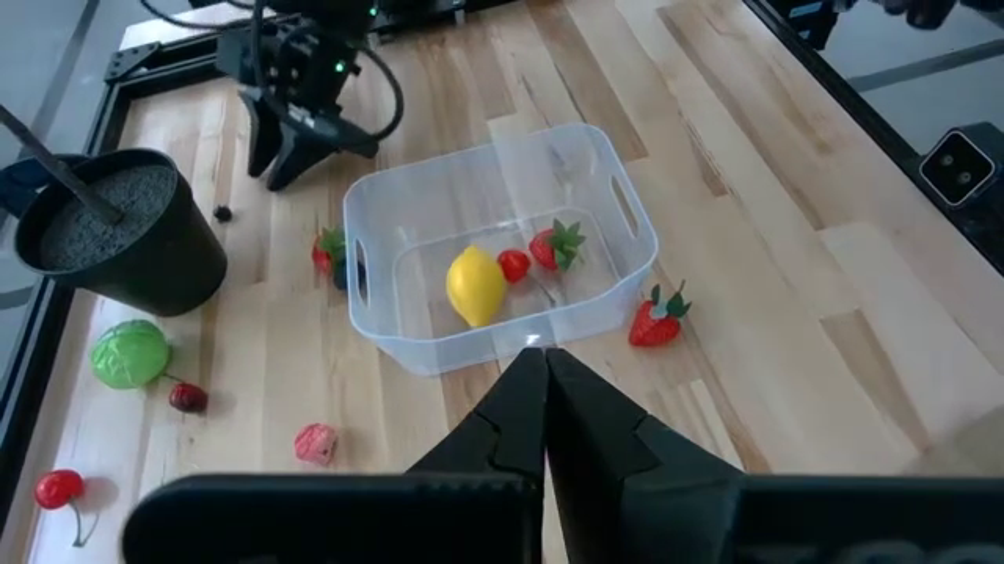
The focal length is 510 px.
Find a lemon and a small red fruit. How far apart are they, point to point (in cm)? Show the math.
Lemon: at (476, 281), depth ≈ 34.9 cm
Small red fruit: at (190, 398), depth ≈ 36.3 cm
Offset across the image ≈ 22.3 cm
Depth offset = 36.3 − 34.9 = 1.4 cm
Total distance = √(offset across the image² + depth offset²) = √(22.3² + 1.4²) = 22.3 cm
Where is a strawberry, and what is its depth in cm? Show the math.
Position in the image: (656, 318)
Opposite edges: (640, 305), (680, 323)
Apparent size = √((680 − 640)² + (323 − 305)²) = 44 px
Actual size ≈ 2.9 cm
Depth = focal length × actual size ÷ apparent size = 510 × 2.9 ÷ 44 = 33.6 cm
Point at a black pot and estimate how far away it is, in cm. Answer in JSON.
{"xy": [162, 276], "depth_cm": 38.5}
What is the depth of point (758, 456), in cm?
30.8
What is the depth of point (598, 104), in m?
0.494
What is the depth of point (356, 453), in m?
0.341
